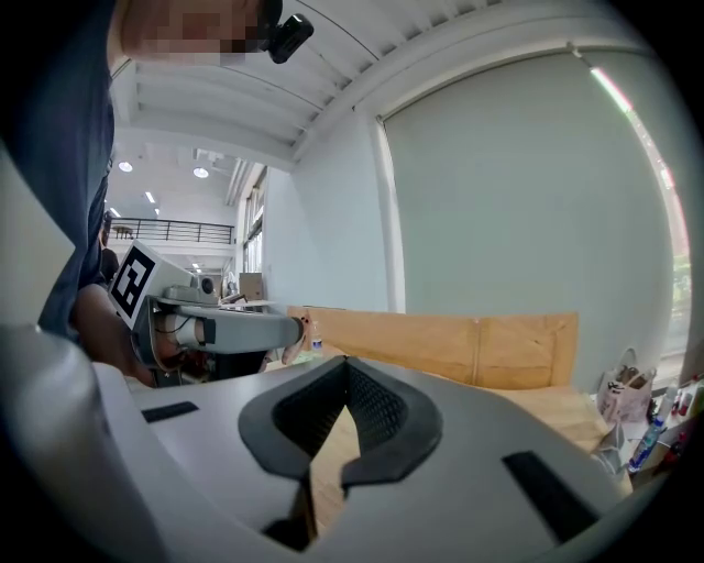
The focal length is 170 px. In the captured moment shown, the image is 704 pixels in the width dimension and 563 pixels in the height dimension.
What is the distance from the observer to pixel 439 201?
88.0cm

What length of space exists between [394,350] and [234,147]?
244.6cm

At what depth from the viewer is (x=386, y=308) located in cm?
94.5

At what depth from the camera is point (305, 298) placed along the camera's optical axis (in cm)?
161.1

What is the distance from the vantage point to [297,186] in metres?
1.809

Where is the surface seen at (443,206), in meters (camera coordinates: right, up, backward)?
(0.542, 0.426, -0.864)

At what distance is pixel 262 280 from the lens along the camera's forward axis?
2.568 metres

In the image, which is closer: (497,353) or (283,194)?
(497,353)

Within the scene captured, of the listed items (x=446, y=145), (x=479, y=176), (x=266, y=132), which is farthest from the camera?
(x=266, y=132)

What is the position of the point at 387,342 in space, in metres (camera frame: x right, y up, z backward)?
(0.194, -0.349, -0.858)

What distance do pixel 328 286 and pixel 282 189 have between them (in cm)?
179.0

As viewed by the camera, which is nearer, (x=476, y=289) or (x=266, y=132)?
(x=476, y=289)

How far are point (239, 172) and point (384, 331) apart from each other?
6768mm

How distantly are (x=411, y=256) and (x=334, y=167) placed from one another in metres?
1.034

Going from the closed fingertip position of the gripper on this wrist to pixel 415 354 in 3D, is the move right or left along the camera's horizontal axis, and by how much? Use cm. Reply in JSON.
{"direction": "right", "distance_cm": 31.9}

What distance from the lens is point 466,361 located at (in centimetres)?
58.4

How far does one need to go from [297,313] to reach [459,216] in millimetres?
1509

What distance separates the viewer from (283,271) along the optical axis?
6.613ft

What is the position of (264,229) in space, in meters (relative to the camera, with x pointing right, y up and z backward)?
(-1.529, 0.861, -2.659)

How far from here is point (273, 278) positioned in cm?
227.2

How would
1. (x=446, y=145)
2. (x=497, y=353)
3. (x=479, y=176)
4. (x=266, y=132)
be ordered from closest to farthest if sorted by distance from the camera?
(x=497, y=353) < (x=479, y=176) < (x=446, y=145) < (x=266, y=132)

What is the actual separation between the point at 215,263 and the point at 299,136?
21.210 ft

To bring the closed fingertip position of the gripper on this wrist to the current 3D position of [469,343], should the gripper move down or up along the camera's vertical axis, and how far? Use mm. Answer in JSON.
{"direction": "down", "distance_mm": 221}

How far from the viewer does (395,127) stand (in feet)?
3.454

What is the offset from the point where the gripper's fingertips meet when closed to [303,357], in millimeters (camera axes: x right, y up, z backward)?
(-256, -377, -723)

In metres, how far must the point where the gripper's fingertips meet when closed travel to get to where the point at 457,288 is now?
0.931

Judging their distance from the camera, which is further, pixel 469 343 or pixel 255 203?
pixel 255 203
